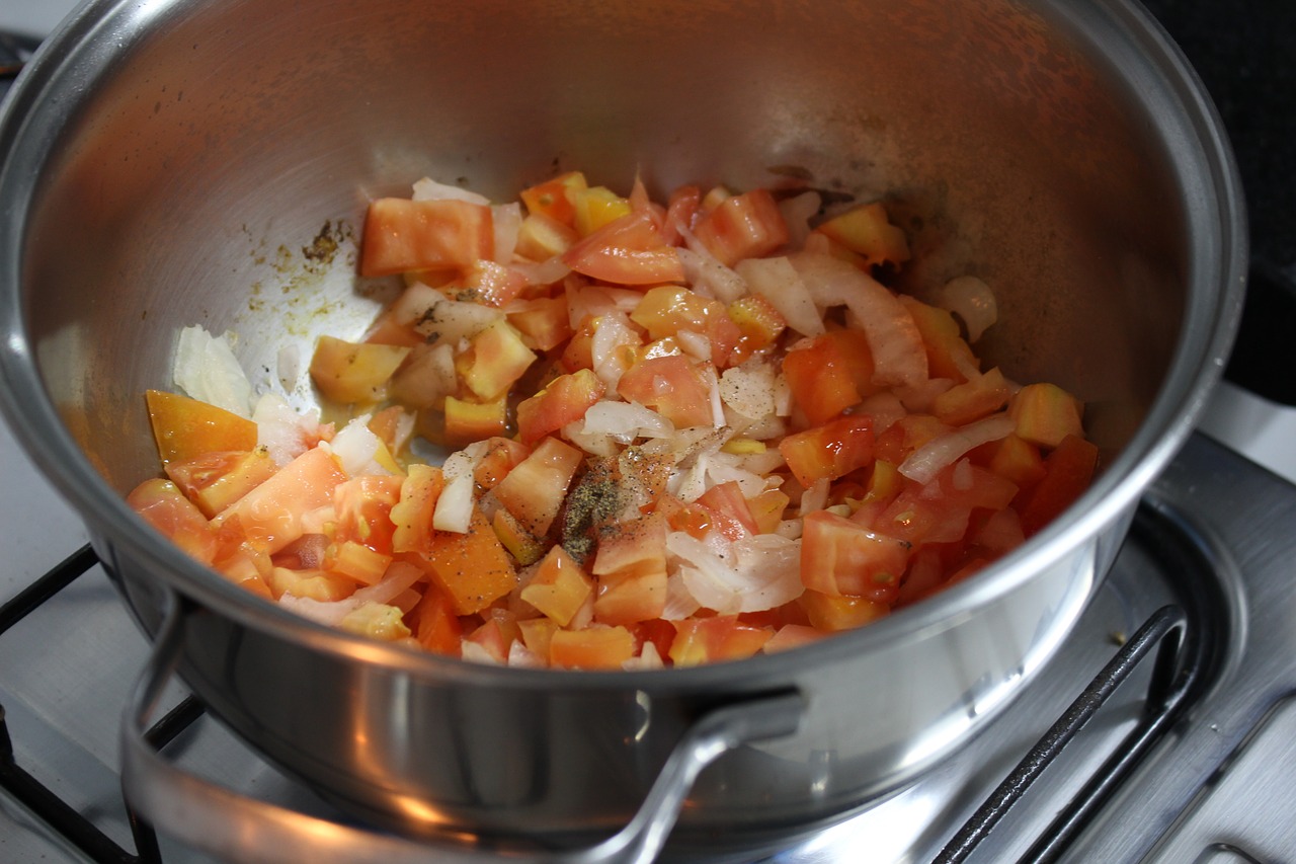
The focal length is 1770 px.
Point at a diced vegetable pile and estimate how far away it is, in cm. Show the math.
Position in the image: (623, 433)
Opposite edges: (162, 458), (1076, 406)
Size in pixels = sqrt((1076 - 162)^2 + (458 - 406)^2) = 915 px
Physical size: about 16.5 cm
Depth = focal length * physical size / size in pixels = 1770 * 16.5 / 915 = 31.9 cm
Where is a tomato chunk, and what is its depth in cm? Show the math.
Position in the image: (425, 235)
Opposite edges: (363, 243), (494, 230)
Size in pixels = sqrt((494 - 363)^2 + (243 - 230)^2) = 132 px
Physical size: about 2.6 cm
Depth = focal length * physical size / size in pixels = 1770 * 2.6 / 132 = 34.9 cm
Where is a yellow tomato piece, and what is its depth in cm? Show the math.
Position in the image: (194, 427)
Opposite edges: (149, 418), (255, 440)
Size in pixels = sqrt((255 - 149)^2 + (440 - 418)^2) = 108 px
Physical size: about 1.9 cm
Depth = focal length * physical size / size in pixels = 1770 * 1.9 / 108 = 31.1 cm
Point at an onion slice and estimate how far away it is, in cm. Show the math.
Position in the image: (870, 314)
Opposite edges: (808, 252), (925, 379)
Size in pixels = sqrt((925 - 808)^2 + (379 - 252)^2) = 173 px
Physical size: about 3.3 cm
Depth = focal length * physical size / size in pixels = 1770 * 3.3 / 173 = 33.8 cm
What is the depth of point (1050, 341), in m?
0.32
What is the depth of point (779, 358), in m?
0.34
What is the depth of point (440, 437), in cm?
34.8
